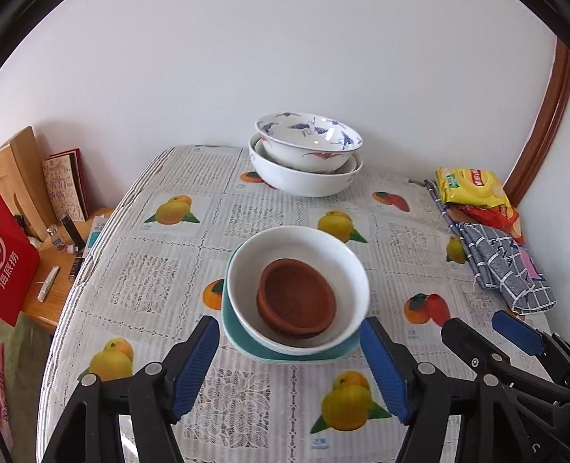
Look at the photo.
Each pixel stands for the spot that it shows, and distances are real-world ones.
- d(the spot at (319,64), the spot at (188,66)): 26 centimetres
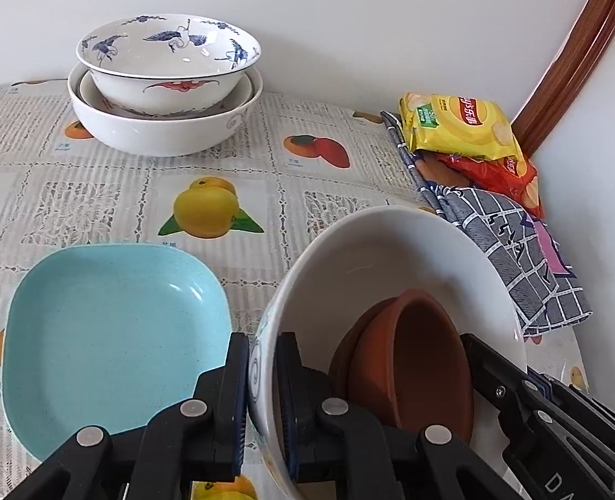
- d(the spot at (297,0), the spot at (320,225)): 30 centimetres
